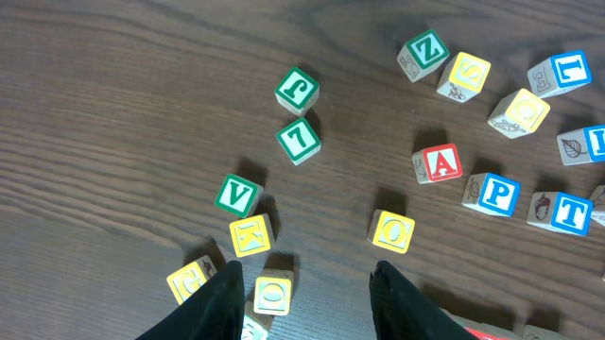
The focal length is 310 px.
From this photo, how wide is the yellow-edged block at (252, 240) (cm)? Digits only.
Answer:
3.3
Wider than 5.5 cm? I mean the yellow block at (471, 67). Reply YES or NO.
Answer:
NO.
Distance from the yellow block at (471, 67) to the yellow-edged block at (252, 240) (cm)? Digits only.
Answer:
24.3
